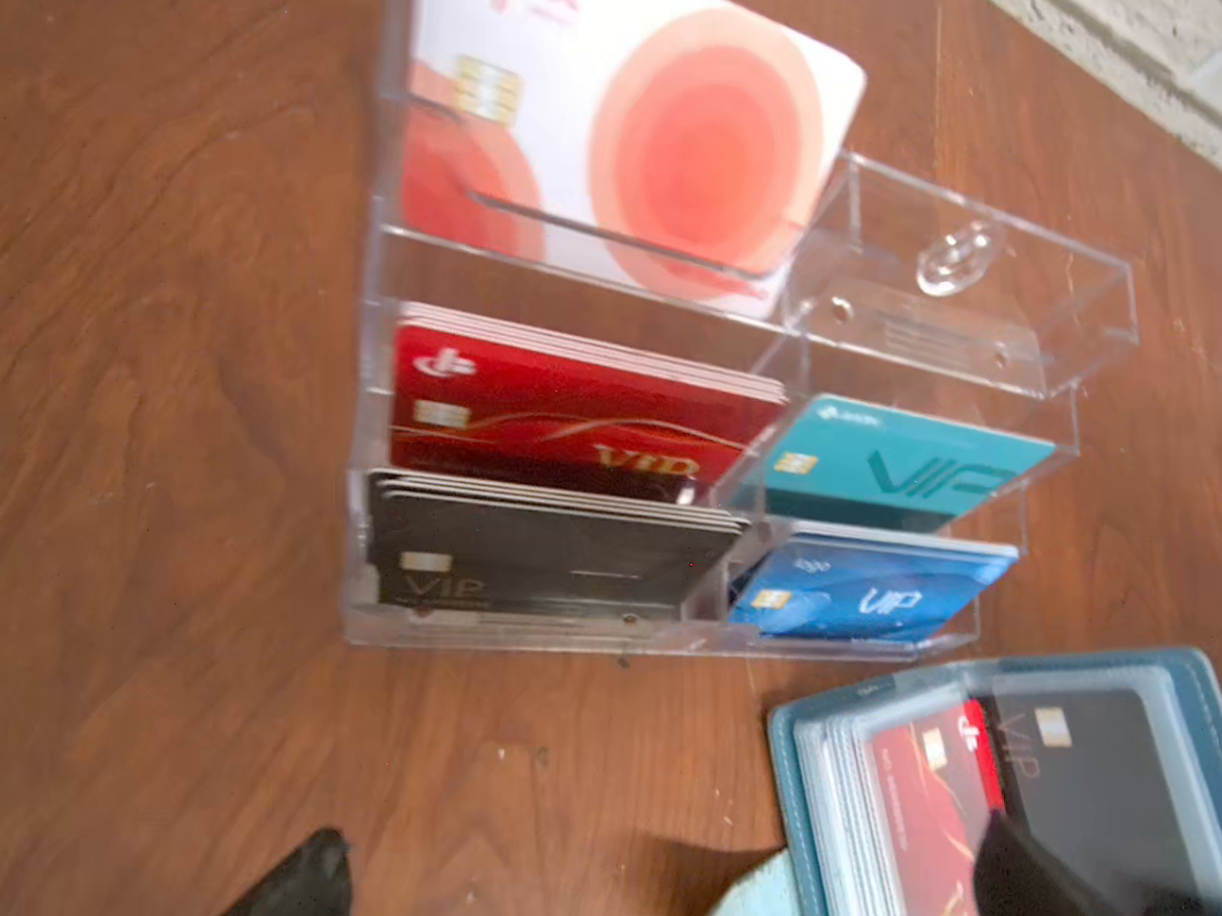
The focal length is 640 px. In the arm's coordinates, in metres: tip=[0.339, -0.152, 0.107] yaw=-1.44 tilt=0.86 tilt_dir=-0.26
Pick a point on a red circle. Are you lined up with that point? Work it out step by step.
Red circle: at (647, 103)
Going straight down, the gripper lands at: (519, 789)
Offset right in the picture: about -0.004 m
Offset up in the picture: about 0.130 m
Picture right, in the arm's axes = (cos(yaw), sin(yaw)) = (cos(-1.44), sin(-1.44)) = (0.130, -0.991)
Picture up, in the arm's axes = (-sin(yaw), cos(yaw)) = (0.991, 0.130)
Move = offset right * picture right + offset up * picture up = -0.004 * (0.130, -0.991) + 0.130 * (0.991, 0.130) = (0.128, 0.021) m
New position = tip + move = (0.339, -0.152) + (0.128, 0.021) = (0.467, -0.131) m
Length of the move = sqrt(0.128^2 + 0.021^2) = 0.130 m
Lined up (within 0.02 m)? 0.130 >= 0.02, so no
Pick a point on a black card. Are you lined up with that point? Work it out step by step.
Black card: at (1091, 763)
Going straight down, the gripper lands at: (519, 789)
Offset right in the picture: about 0.161 m
Offset up in the picture: about 0.004 m
Picture right, in the arm's axes = (cos(yaw), sin(yaw)) = (cos(-1.44), sin(-1.44)) = (0.130, -0.991)
Picture up, in the arm's axes = (-sin(yaw), cos(yaw)) = (0.991, 0.130)
Move = offset right * picture right + offset up * picture up = 0.161 * (0.130, -0.991) + 0.004 * (0.991, 0.130) = (0.025, -0.159) m
New position = tip + move = (0.339, -0.152) + (0.025, -0.159) = (0.364, -0.311) m
Length of the move = sqrt(0.025^2 + (-0.159)^2) = 0.161 m
Lined up (within 0.02 m)? 0.161 >= 0.02, so no
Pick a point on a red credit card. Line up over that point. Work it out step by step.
Red credit card: at (924, 834)
Going straight down, the gripper lands at: (519, 789)
Offset right in the picture: about 0.121 m
Offset up in the picture: about -0.015 m
Picture right, in the arm's axes = (cos(yaw), sin(yaw)) = (cos(-1.44), sin(-1.44)) = (0.130, -0.991)
Picture up, in the arm's axes = (-sin(yaw), cos(yaw)) = (0.991, 0.130)
Move = offset right * picture right + offset up * picture up = 0.121 * (0.130, -0.991) + (-0.015) * (0.991, 0.130) = (0.001, -0.122) m
New position = tip + move = (0.339, -0.152) + (0.001, -0.122) = (0.340, -0.274) m
Length of the move = sqrt(0.001^2 + (-0.122)^2) = 0.122 m
Lined up before moving (within 0.02 m)? 0.122 >= 0.02, so no
